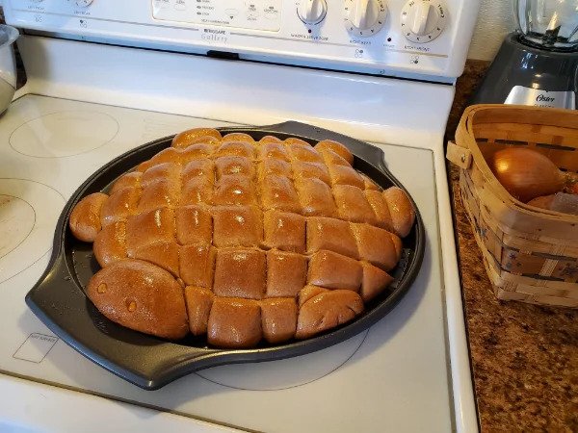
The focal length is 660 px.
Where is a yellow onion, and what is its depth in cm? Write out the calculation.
Pixel: (526, 173)
Endpoints: (489, 159), (563, 186)
Size in pixels = √((563 − 489)² + (186 − 159)²) = 79 px
Real size ≈ 8.4 cm
Distance from the camera = focal length × real size / size in pixels = 660 × 8.4 / 79 = 70.2 cm
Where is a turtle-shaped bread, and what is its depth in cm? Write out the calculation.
Pixel: (243, 241)
Endpoints: (78, 238), (410, 226)
Size in pixels = √((410 − 78)² + (238 − 226)²) = 332 px
Real size ≈ 33.5 cm
Distance from the camera = focal length × real size / size in pixels = 660 × 33.5 / 332 = 66.6 cm
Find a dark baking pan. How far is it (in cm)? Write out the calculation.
Pixel: (191, 350)
Endpoints: (40, 318), (422, 226)
Size in pixels = √((422 − 40)² + (318 − 226)²) = 393 px
Real size ≈ 36.7 cm
Distance from the camera = focal length × real size / size in pixels = 660 × 36.7 / 393 = 61.6 cm
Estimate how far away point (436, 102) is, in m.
0.920
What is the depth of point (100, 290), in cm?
61.8
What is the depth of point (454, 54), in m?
0.837
